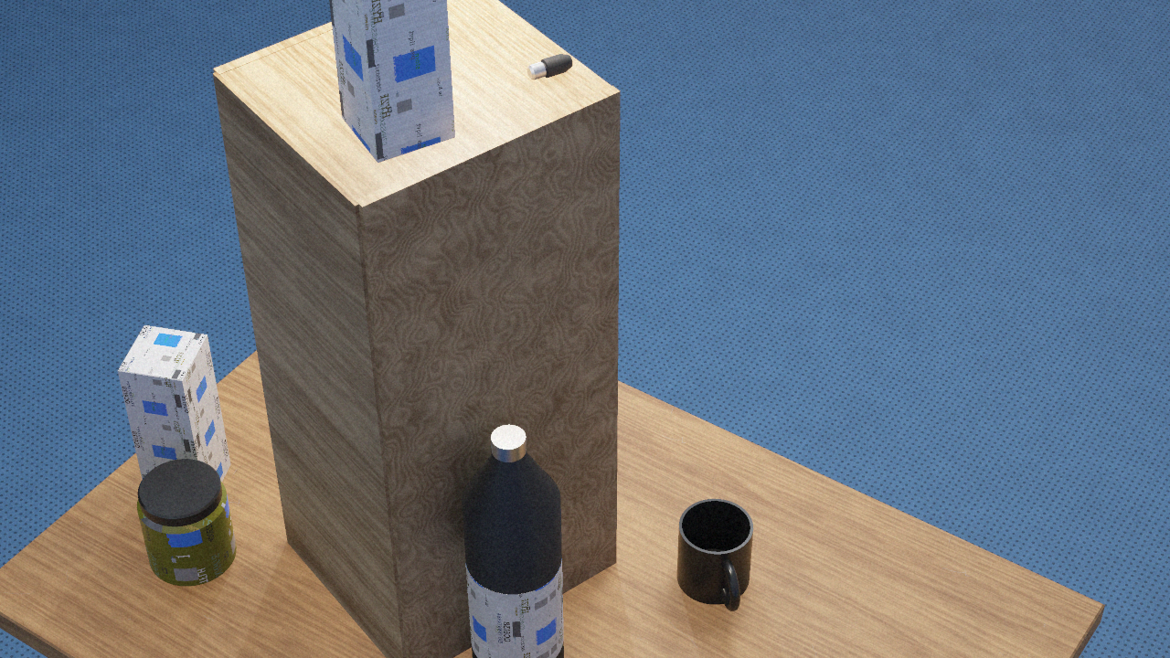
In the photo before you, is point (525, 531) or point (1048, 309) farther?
point (1048, 309)

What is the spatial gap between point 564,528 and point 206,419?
39.3 cm

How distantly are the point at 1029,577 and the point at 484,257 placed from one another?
0.712 m

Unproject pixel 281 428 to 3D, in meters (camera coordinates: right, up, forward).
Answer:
(-0.289, -0.094, 1.879)

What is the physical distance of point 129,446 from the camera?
3.000m

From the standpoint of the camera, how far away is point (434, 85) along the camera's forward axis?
152.0cm

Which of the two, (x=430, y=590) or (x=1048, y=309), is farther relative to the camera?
(x=1048, y=309)

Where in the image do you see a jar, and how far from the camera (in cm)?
[186, 522], 191.5 cm

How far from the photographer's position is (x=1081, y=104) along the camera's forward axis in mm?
3641

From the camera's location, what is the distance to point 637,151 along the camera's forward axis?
3.543 meters

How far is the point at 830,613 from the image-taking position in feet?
6.390

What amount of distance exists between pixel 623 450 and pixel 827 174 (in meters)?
1.484

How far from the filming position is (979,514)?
9.471 ft

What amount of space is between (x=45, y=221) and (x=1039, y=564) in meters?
1.765

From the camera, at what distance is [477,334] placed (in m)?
1.665

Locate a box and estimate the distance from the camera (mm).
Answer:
[173,399], 1948 mm

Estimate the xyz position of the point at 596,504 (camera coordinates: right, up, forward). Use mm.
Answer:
(11, -170, 1917)

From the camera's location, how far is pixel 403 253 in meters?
1.554

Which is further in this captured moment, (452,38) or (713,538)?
(713,538)
